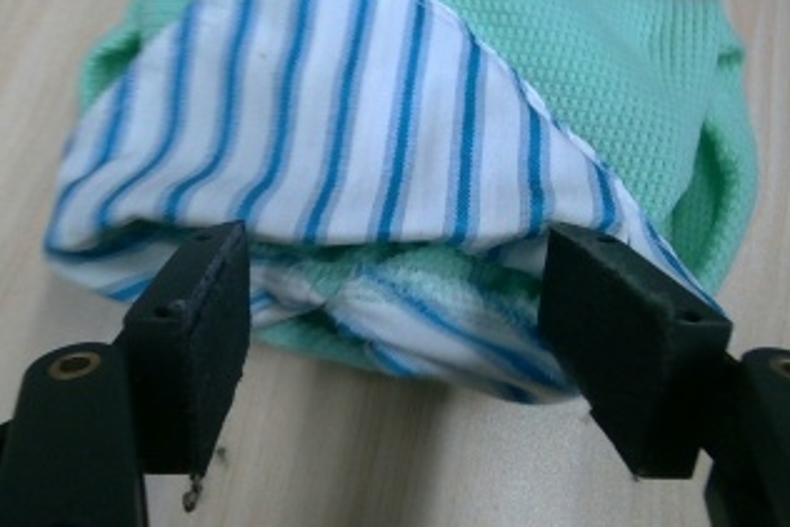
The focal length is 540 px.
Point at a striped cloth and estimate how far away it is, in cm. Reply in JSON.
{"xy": [318, 116], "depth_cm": 10.5}
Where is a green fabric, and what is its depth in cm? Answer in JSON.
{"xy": [628, 56], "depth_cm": 13.3}
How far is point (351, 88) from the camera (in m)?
0.12
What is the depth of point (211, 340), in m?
0.07
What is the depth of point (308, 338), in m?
0.13
